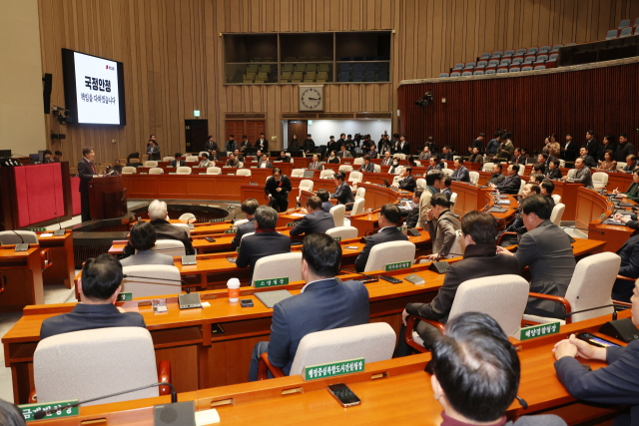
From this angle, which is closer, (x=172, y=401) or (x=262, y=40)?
(x=172, y=401)

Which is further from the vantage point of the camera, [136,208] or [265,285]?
[136,208]

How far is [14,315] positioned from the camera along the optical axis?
15.4 feet

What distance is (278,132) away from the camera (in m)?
18.2

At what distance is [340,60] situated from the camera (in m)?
18.8

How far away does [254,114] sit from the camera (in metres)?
18.0

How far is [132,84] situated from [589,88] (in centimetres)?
1334

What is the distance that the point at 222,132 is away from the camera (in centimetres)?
1825

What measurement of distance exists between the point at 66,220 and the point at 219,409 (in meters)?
9.51

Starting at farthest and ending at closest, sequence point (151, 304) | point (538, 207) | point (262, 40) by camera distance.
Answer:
point (262, 40)
point (538, 207)
point (151, 304)

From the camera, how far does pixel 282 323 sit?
2086 millimetres

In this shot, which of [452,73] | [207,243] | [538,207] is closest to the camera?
[538,207]

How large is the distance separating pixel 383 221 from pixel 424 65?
578 inches

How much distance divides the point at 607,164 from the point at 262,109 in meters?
12.3

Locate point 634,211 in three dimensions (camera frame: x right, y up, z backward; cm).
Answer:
(373, 2, -563)

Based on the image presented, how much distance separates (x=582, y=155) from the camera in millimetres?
9438

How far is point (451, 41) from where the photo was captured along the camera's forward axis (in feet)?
55.5

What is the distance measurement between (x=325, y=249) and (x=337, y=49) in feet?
59.7

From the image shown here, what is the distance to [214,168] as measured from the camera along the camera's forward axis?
41.4 ft

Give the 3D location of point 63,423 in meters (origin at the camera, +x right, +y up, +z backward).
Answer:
(-0.82, -0.67, -1.52)

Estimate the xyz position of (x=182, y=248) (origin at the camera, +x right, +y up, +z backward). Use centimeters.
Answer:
(-120, -31, -417)

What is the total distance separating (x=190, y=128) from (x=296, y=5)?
5998 millimetres

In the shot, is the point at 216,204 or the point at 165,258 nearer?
the point at 165,258
